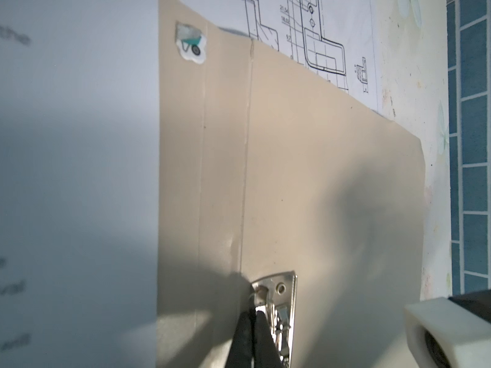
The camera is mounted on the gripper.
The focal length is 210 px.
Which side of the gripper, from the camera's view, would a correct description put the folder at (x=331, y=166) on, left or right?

Right.

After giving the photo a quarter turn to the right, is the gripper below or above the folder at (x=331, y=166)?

Above.

